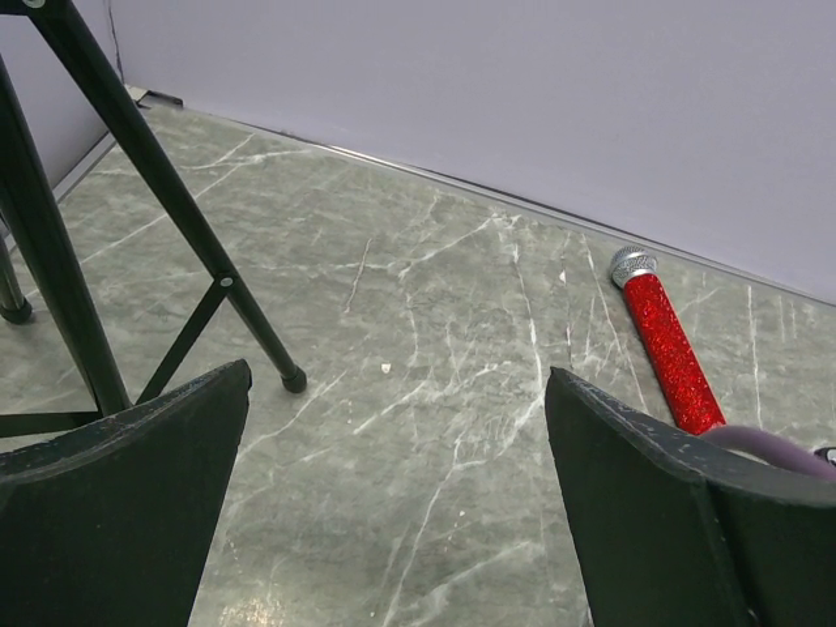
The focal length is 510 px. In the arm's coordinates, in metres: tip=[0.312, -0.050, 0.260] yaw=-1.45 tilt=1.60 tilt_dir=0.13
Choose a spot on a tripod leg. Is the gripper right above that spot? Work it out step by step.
Tripod leg: pixel (68, 35)
Where the gripper would land: (299, 584)
Gap right in the picture ≈ -0.117 m
Gap up in the picture ≈ 0.083 m
Picture right, in the arm's axes = (cos(yaw), sin(yaw)) = (cos(-1.45), sin(-1.45)) = (0.121, -0.993)
Picture up, in the arm's axes = (-sin(yaw), cos(yaw)) = (0.993, 0.121)
Move = gap right × picture right + gap up × picture up = -0.117 × (0.121, -0.993) + 0.083 × (0.993, 0.121) = (0.068, 0.126) m
New position = tip + move = (0.312, -0.050) + (0.068, 0.126) = (0.380, 0.076) m
Length of the move = √(0.068² + 0.126²) = 0.143 m
Lined up (within 0.02 m)? 0.143 ≥ 0.02, so no
